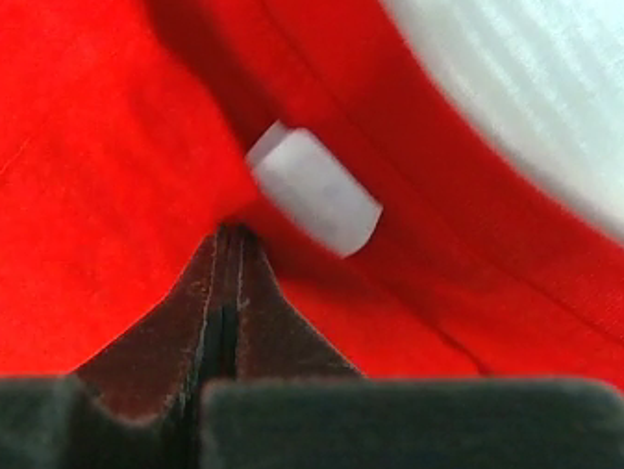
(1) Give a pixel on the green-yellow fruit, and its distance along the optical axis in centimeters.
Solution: I don't see any green-yellow fruit in this image.
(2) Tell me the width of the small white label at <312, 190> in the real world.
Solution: The small white label at <312, 190>: about 1.4 cm.
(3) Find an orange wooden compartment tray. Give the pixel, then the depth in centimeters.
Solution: I'd need a view that shows the orange wooden compartment tray, and this one doesn't.
